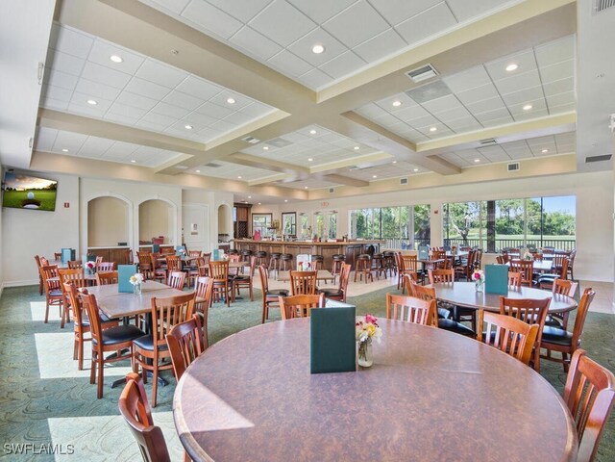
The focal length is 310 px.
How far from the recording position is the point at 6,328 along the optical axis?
476 centimetres

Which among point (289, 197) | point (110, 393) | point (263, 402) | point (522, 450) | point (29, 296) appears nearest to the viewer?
point (522, 450)

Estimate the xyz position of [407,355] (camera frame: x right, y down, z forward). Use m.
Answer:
(0.55, 0.68, 1.70)

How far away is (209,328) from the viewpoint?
4.80 metres

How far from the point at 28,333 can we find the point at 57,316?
3.47 ft

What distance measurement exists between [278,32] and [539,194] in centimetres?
1006

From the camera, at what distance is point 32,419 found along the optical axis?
8.18 feet

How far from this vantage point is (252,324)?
16.2ft

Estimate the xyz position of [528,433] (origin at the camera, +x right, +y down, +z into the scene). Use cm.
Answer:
(74, 68, 104)

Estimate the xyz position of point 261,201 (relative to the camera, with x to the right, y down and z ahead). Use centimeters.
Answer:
(-253, -162, 1730)

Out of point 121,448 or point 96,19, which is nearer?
point 121,448

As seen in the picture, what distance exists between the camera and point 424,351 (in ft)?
5.75

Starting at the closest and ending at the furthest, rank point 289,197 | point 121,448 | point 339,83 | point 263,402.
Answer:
point 263,402 < point 121,448 < point 339,83 < point 289,197

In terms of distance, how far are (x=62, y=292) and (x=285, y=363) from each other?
4690mm

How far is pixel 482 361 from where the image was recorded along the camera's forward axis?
5.31 ft

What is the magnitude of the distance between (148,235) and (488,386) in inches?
502

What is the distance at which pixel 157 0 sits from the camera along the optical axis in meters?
2.96

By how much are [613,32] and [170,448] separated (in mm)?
5066

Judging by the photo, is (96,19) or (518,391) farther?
(96,19)

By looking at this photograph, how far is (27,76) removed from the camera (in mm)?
3564

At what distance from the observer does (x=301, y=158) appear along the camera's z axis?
9219mm

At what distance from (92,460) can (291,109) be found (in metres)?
4.70

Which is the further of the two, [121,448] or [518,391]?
[121,448]
